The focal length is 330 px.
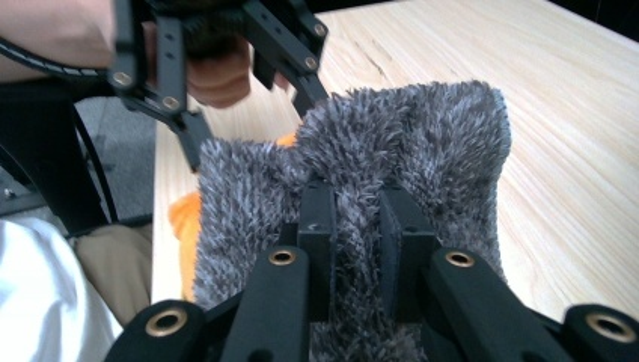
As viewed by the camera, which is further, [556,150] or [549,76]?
[549,76]

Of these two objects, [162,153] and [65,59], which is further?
[162,153]

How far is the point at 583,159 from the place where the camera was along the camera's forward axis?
0.290m

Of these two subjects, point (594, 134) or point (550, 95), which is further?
point (550, 95)

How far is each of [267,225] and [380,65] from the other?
0.367 m

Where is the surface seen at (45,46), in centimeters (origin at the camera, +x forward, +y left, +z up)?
(23.8, 20.0, 10.0)

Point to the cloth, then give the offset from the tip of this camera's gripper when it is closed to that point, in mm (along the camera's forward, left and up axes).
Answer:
[428, 144], offset (-18, -23, 19)

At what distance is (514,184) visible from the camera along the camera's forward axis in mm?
273

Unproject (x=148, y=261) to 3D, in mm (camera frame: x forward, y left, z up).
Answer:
(332, 174, -81)

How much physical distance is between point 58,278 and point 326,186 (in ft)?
1.026

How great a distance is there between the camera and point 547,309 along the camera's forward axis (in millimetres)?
205

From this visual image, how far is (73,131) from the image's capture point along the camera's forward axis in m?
0.393

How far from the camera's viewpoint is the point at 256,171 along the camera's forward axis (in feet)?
0.296

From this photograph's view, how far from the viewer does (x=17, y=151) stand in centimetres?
39.0

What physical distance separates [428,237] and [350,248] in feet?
0.072

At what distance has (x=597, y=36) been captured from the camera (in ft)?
1.448

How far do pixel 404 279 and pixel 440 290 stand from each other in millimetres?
12

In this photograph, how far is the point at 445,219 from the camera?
0.316ft
